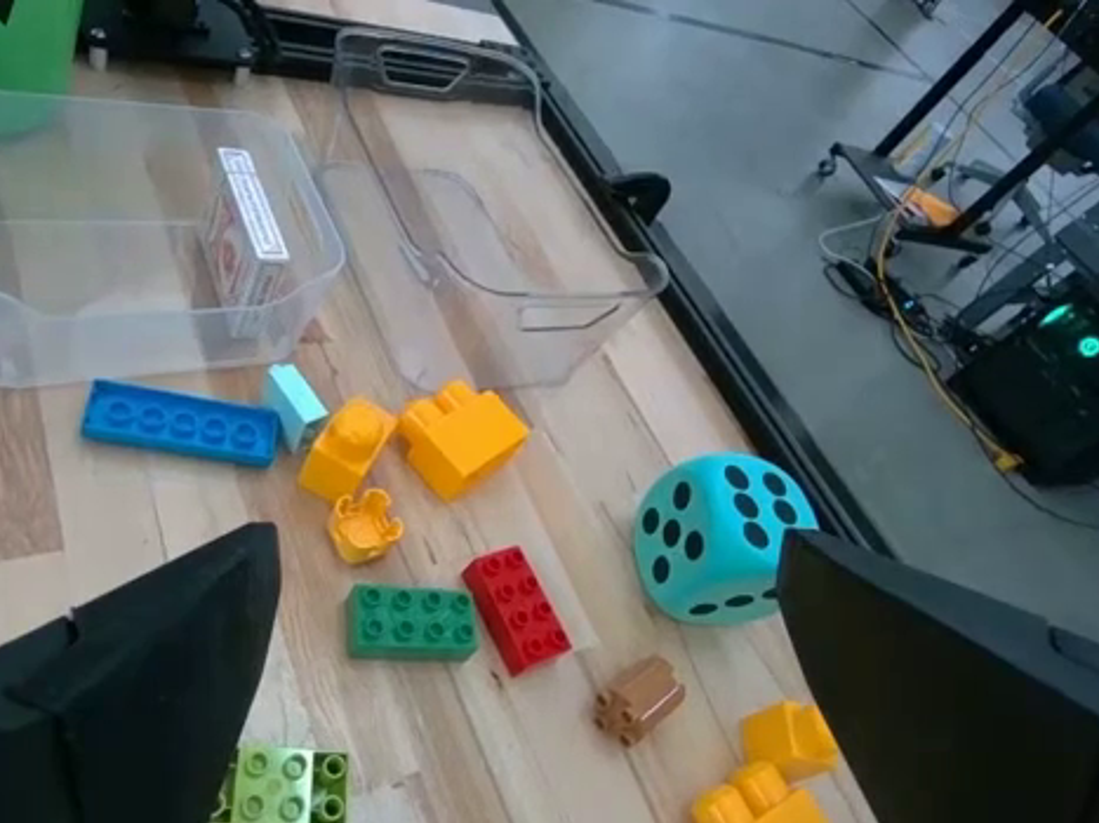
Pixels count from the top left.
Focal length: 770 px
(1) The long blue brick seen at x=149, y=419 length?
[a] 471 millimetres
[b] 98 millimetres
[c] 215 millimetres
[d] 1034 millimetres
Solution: b
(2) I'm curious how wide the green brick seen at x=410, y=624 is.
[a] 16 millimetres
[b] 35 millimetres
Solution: b
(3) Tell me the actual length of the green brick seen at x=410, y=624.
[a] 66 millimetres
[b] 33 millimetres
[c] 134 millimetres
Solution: a
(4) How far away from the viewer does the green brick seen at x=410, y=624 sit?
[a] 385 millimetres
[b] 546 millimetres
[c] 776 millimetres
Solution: a
